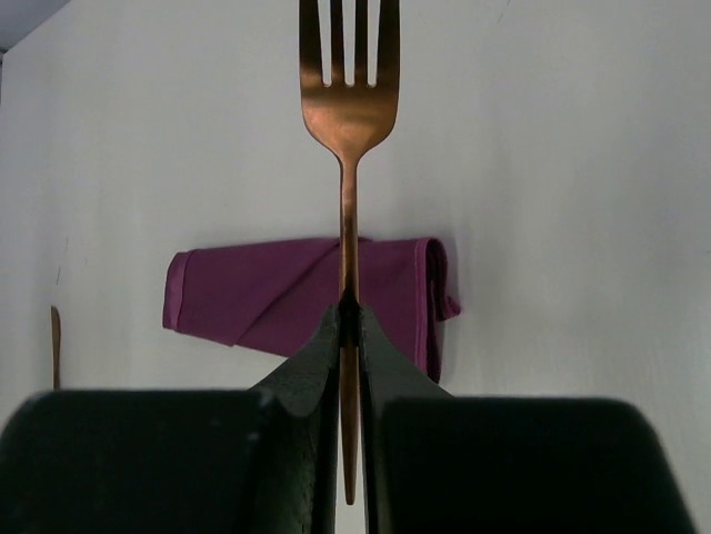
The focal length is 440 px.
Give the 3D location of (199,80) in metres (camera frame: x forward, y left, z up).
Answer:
(0.427, 0.156, 0.183)

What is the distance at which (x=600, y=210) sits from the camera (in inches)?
9.35

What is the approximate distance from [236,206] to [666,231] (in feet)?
1.031

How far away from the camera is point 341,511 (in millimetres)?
304

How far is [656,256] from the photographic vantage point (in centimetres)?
22.3

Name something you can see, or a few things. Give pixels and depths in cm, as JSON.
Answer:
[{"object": "fork", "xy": [350, 111], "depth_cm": 12.0}]

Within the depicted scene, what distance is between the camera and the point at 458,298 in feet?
0.902

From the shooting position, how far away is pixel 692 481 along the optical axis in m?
0.208

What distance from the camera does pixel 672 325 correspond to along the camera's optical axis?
0.711 feet

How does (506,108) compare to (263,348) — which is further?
(263,348)

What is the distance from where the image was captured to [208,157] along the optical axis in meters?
0.410

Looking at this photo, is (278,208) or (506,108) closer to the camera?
(506,108)

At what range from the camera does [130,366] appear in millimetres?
446

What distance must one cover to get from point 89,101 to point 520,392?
58.4 centimetres

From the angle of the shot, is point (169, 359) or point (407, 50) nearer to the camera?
point (407, 50)

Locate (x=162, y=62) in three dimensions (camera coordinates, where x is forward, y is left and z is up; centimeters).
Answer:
(46.1, 20.8, 21.8)

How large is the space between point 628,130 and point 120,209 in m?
0.478

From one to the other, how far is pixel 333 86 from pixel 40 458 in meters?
0.111
